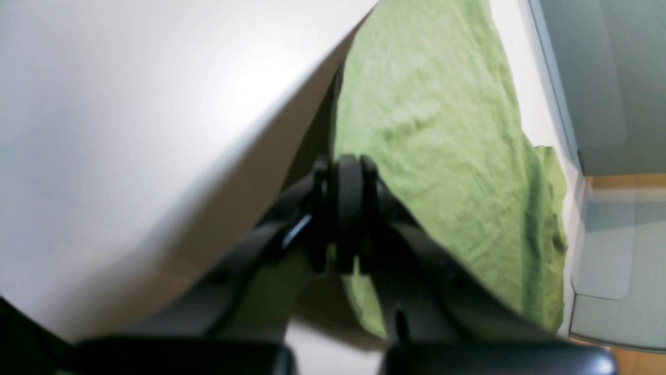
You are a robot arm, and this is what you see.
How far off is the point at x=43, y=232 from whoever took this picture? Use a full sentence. The distance between the camera and the point at x=43, y=232 comes out to 0.115 m.
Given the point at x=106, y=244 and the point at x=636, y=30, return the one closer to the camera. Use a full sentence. Between the point at x=106, y=244 and the point at x=636, y=30, the one more in the foreground is the point at x=106, y=244.
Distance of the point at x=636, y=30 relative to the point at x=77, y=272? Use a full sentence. The distance of the point at x=77, y=272 from the point at x=636, y=30 is about 0.844 m.
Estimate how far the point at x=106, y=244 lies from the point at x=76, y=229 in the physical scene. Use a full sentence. The distance of the point at x=76, y=229 from the point at x=106, y=244 is about 0.013 m.
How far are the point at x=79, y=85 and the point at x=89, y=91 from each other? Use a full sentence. The direct distance between the point at x=79, y=85 and the point at x=89, y=91 works out to 0.004 m.
